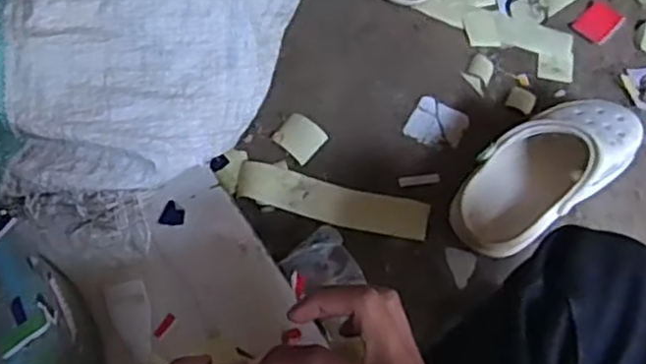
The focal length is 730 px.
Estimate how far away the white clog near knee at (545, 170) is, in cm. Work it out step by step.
Edge pixels: (457, 236), (626, 107)
Actual size: about 21.5 cm
Apparent size = sqrt((626 - 457)^2 + (236 - 107)^2) = 213 px
Distance = focal length * actual size / apparent size = 730 * 21.5 / 213 = 73.7 cm
